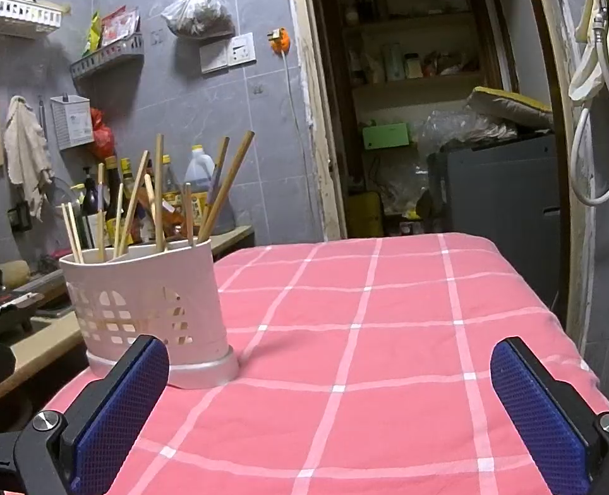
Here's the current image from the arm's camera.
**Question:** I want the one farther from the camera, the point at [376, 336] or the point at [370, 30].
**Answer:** point at [370, 30]

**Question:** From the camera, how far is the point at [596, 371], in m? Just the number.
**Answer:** 0.920

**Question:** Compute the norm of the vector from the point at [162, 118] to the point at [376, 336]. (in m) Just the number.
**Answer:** 1.007

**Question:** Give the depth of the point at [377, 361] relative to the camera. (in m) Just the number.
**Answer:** 0.331

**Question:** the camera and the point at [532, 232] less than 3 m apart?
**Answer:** yes

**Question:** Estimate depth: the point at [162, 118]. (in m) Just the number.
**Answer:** 1.096

